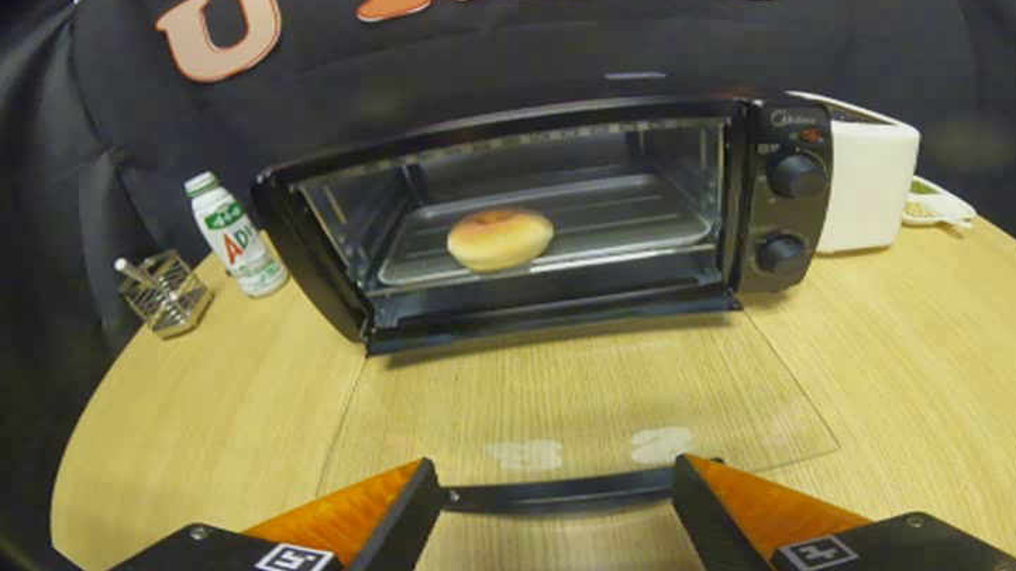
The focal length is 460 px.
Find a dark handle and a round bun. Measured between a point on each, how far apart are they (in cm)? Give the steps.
Dark handle: at (555, 491), depth ≈ 22.1 cm
Round bun: at (499, 238), depth ≈ 29.5 cm
Gap in the image plane ≈ 16.4 cm
Depth gap = 29.5 − 22.1 = 7.4 cm
Total distance = √(gap in the image plane² + depth gap²) = √(16.4² + 7.4²) = 18.0 cm
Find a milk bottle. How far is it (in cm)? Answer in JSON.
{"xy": [236, 234], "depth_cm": 43.1}
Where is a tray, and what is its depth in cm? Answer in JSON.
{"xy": [626, 220], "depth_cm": 33.0}
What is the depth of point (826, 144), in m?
0.209
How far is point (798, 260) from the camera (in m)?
0.268
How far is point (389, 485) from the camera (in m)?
0.130
